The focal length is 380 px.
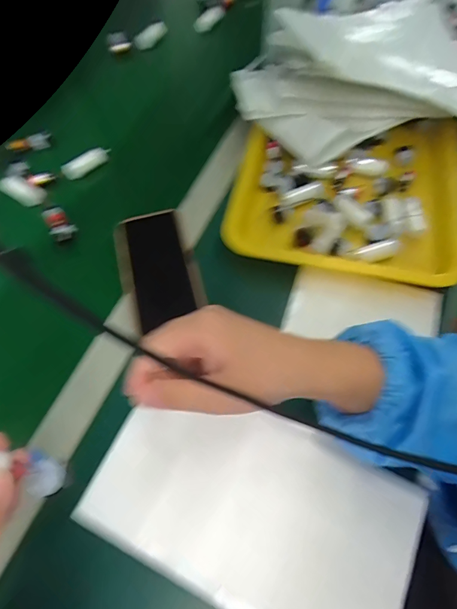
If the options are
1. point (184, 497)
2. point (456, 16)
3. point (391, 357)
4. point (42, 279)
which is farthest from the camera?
point (456, 16)

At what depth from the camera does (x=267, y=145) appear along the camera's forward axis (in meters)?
0.488

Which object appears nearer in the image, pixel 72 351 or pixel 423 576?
pixel 423 576

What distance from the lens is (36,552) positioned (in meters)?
0.311

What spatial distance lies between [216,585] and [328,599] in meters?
0.088

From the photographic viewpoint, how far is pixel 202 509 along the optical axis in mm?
324

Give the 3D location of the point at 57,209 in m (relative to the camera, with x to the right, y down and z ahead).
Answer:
(-0.215, -0.119, 0.478)

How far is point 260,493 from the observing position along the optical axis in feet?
1.075

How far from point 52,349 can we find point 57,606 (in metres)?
0.263

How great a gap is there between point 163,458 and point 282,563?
0.128m

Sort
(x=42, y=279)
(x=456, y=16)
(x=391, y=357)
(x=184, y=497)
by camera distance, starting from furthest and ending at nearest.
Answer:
(x=456, y=16) > (x=42, y=279) > (x=184, y=497) > (x=391, y=357)

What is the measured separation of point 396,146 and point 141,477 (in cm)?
49.3

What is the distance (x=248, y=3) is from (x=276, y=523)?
870 mm

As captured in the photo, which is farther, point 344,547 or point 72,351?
point 72,351

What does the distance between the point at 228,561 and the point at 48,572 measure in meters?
0.146

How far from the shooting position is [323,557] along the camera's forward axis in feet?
1.018

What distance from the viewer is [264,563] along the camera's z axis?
30.8 cm

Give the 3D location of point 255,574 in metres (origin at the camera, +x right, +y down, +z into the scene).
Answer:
(0.021, 0.215, 0.304)

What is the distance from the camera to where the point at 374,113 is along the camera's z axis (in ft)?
1.560

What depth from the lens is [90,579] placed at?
1.027 feet

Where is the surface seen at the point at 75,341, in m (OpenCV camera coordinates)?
(-0.191, 0.046, 0.476)

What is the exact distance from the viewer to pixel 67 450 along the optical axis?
13.75 inches
